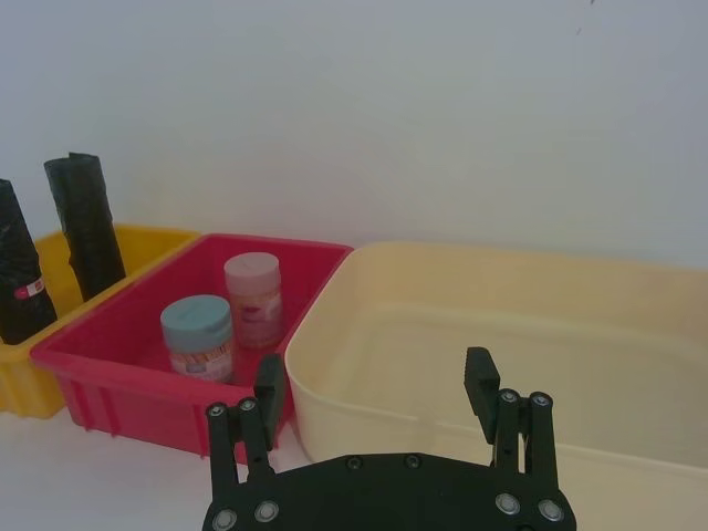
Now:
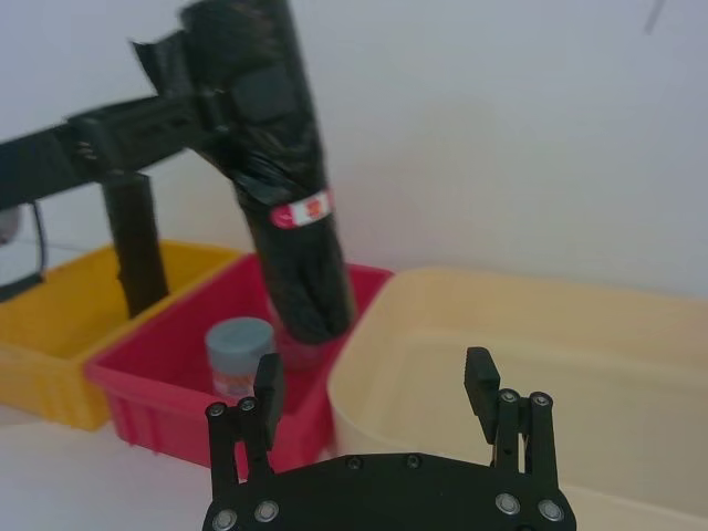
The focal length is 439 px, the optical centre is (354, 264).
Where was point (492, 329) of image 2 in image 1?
[451, 299]
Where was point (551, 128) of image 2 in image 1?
[502, 101]
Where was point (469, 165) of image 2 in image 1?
[425, 139]
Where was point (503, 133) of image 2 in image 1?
[457, 106]
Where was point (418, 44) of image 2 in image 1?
[370, 17]
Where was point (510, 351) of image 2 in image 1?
[468, 320]
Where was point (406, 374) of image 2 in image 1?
[367, 346]
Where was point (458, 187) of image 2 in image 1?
[414, 161]
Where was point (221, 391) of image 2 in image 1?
[179, 369]
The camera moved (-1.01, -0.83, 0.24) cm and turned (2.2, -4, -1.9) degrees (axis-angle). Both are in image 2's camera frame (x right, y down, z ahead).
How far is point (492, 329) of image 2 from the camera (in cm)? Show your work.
In image 1: (451, 299)
Lens distortion: small
With the camera's turn undone = (451, 299) rotated by (-2.2, 4, 1.9) degrees = (483, 321)
Shift in x = 483 − 492 = -9 px, too small to triangulate
Depth by eye ≈ 46.0 cm
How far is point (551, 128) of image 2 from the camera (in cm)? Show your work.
In image 1: (502, 101)
Lens distortion: small
With the camera's turn undone = (502, 101) rotated by (-2.2, 4, 1.9) degrees = (540, 121)
Shift in x = 540 − 551 = -11 px
Pixels from centre = 540 − 354 = 186 px
Depth = (focal length × move right − pixels from centre × move ahead) / shift = (439 × (-1.01) − 186 × 0.24) / (-11) = (-443.39 − 44.64) / (-11) = -488.03 / (-11) = 44.4 cm
